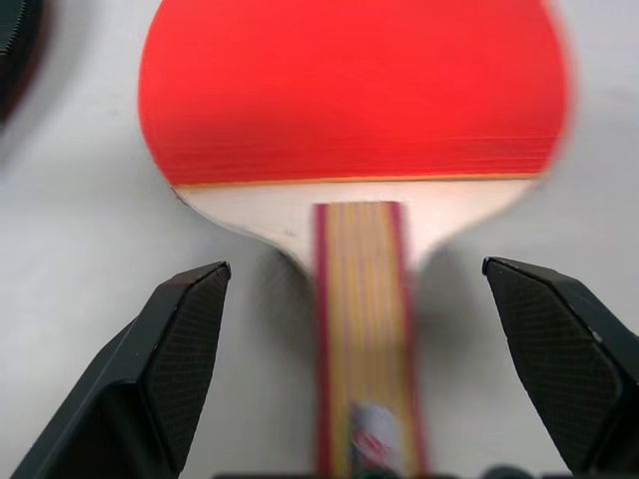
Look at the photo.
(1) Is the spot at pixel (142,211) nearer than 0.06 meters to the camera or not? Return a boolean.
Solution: false
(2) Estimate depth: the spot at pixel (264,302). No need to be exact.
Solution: Roughly 0.12 meters.
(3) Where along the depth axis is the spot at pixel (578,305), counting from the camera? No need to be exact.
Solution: I'd say 0.07 meters.
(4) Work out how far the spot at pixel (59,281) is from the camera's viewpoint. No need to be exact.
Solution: 0.13 meters, roughly.
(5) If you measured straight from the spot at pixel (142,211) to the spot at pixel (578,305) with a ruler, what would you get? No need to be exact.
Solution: The distance is about 0.13 meters.
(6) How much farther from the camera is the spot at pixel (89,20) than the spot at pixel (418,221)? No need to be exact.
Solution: It's 0.06 meters deeper.
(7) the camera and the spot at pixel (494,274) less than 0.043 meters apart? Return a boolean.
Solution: false
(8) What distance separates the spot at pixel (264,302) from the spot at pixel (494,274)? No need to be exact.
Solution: 0.07 meters
